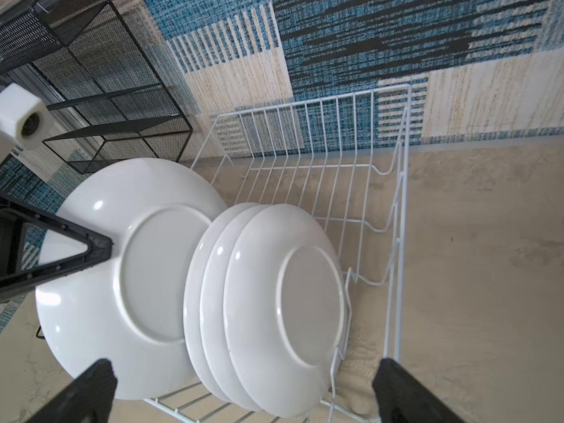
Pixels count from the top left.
<question>What is the separation between the fingertips and the smaller plate at (x=191, y=299) in millimeters?</question>
<answer>About 153 millimeters</answer>
<question>The gripper must shift which way to line up with the larger plate at (x=112, y=309), left or right?</question>
<answer>Left</answer>
